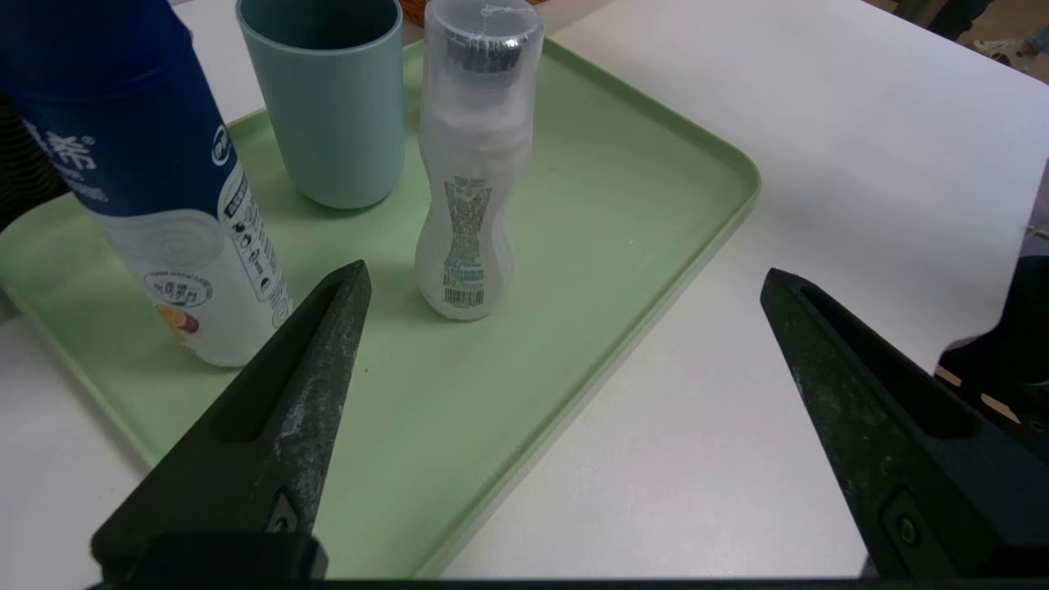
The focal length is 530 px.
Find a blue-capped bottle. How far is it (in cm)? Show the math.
Location: (156, 189)
Edge pixels: (87, 208), (219, 111)
Apparent size = sqrt((219 - 87)^2 + (208 - 111)^2) = 164 px
Real size: about 4.9 cm
Distance = focal length * real size / apparent size = 530 * 4.9 / 164 = 15.8 cm
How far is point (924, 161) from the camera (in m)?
0.419
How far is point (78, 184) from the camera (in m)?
0.152
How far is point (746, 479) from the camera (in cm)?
24.8
